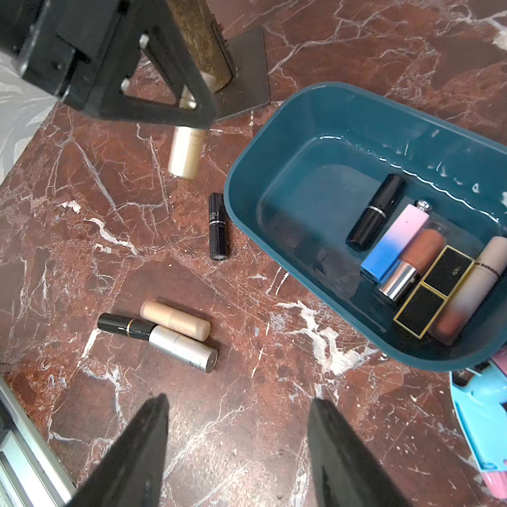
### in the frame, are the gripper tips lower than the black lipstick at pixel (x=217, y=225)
Yes.

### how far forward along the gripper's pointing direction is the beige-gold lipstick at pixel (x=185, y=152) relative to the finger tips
14.8 cm.

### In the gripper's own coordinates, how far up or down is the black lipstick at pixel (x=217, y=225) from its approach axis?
Down 5.8 cm.

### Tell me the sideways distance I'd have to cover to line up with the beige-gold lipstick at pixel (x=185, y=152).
Left 3.6 cm.

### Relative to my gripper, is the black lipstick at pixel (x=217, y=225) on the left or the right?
Left.

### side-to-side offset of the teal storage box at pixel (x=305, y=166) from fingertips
Right 7.7 cm.

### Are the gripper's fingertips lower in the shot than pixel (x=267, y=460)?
No.

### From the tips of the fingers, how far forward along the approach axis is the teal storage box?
28.5 cm.

